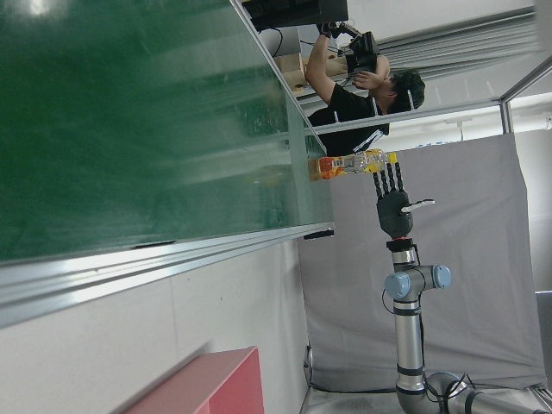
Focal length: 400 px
<question>distance from the surface at (422, 368) to the surface at (460, 348)? Answer in m.</question>
<answer>0.51 m.</answer>
<question>Estimate, in the real 3D scene, the distance from the surface at (101, 173) to the surface at (419, 315). Answer in m.</question>
<answer>1.21 m.</answer>
<question>In terms of distance from the camera, does the surface at (419, 315) exceed the surface at (460, 348)?</question>
<answer>No.</answer>
<question>Quick one: depth of the surface at (422, 368)? Answer in m.</question>
<answer>1.22 m.</answer>
<question>Let me know the depth of the surface at (525, 289). Answer in m.</question>
<answer>1.58 m.</answer>
<question>Can you estimate how far the surface at (50, 101) is from the surface at (449, 303)? Answer in m.</question>
<answer>1.74 m.</answer>
<question>What depth does the camera see the surface at (50, 101) at? Answer in m.</question>
<answer>0.15 m.</answer>
